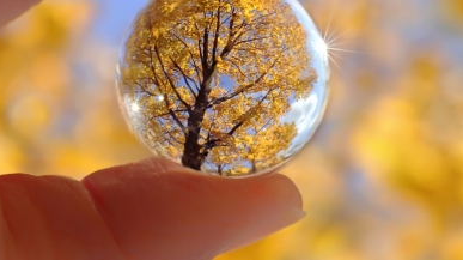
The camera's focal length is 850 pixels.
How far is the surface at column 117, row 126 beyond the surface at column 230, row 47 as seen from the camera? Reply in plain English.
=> I'd say 0.049 m.
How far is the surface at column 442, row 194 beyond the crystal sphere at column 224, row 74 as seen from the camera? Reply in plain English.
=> I'd say 0.045 m.
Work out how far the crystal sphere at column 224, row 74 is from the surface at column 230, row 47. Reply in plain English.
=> Roughly 0.003 m in a straight line.
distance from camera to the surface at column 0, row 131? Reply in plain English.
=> About 0.149 m.
